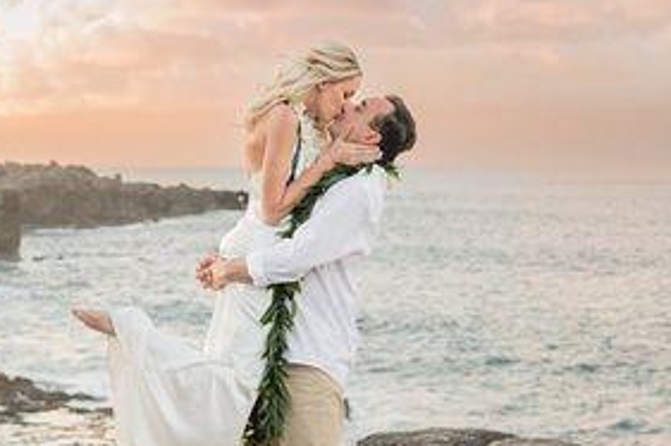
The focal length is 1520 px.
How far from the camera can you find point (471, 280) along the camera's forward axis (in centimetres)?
7329

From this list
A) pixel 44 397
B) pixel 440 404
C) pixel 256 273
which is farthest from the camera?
pixel 440 404

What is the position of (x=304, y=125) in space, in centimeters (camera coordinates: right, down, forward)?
(-14, -45, 699)

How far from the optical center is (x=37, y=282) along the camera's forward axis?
58817mm

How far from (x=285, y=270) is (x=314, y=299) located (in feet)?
0.92

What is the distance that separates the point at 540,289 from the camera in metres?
68.2

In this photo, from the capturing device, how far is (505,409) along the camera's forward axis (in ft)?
113

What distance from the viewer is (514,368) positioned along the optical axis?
4155 cm

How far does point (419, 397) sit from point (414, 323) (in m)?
16.2

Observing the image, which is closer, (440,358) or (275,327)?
(275,327)

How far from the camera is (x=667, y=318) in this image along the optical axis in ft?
189

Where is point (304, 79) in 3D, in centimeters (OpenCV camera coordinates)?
(-14, -65, 689)

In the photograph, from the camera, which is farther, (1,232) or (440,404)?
(1,232)

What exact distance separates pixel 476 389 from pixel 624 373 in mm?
5846

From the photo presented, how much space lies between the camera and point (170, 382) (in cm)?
702

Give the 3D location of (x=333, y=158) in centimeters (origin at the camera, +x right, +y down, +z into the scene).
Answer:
(-1, -29, 688)

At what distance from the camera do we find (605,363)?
142ft

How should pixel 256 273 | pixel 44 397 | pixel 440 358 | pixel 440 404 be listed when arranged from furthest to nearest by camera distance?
pixel 440 358, pixel 440 404, pixel 44 397, pixel 256 273

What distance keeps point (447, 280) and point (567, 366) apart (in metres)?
30.4

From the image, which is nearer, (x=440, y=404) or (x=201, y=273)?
(x=201, y=273)

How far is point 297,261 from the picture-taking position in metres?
6.82

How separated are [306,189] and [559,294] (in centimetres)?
5993

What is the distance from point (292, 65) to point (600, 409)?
29.3 metres
